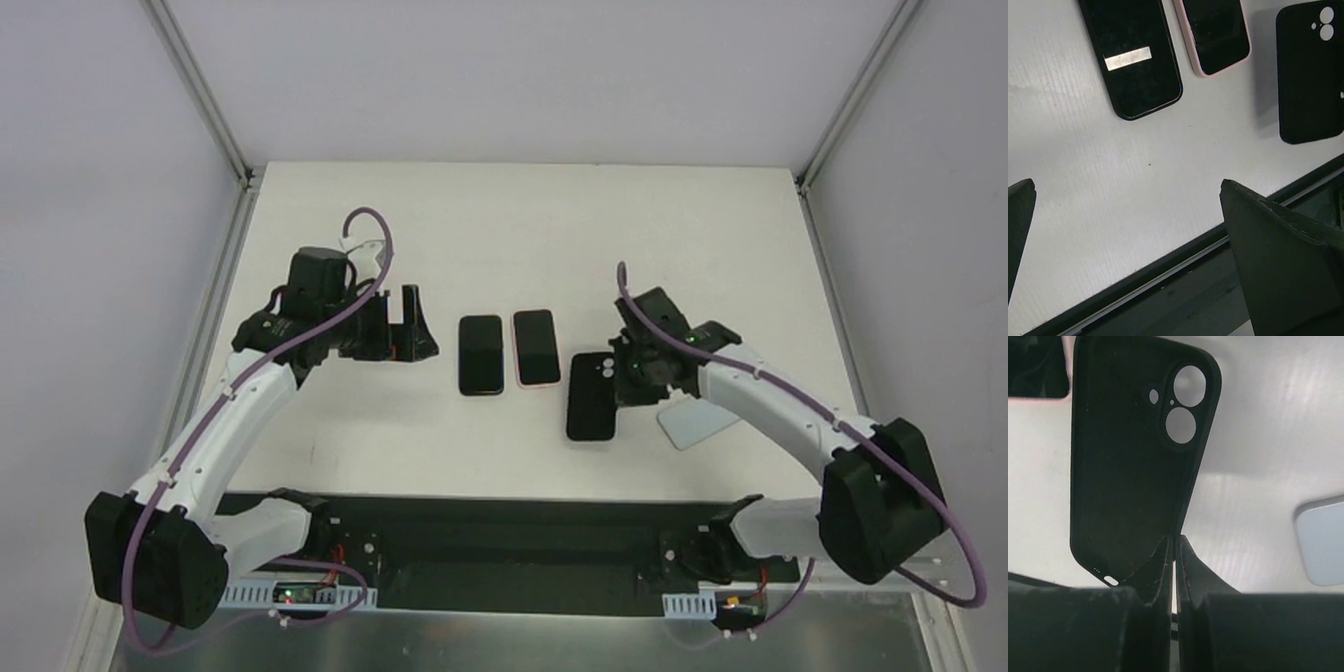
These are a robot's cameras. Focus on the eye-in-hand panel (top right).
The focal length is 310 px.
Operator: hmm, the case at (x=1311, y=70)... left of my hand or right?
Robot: It's right for the case at (x=1311, y=70).
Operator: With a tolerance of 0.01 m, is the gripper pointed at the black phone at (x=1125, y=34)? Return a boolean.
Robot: false
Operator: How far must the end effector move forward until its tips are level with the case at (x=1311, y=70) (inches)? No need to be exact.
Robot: Roughly 8 in.
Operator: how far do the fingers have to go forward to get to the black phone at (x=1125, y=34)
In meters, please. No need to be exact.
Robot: Still 0.18 m.
